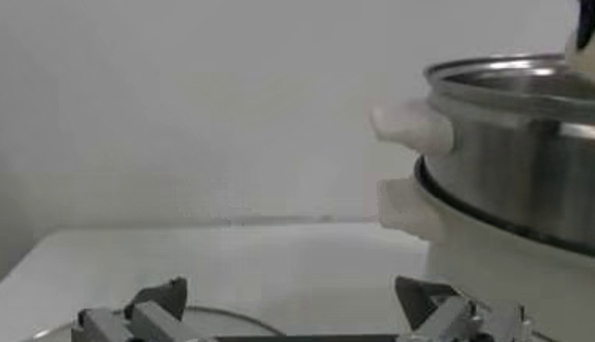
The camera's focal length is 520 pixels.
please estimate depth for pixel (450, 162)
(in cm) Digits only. 31.6
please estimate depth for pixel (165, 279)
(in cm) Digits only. 53.6
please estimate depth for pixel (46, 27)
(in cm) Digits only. 60.2
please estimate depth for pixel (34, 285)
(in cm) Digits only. 52.5
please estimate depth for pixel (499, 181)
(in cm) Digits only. 28.2
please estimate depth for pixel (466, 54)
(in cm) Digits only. 64.2
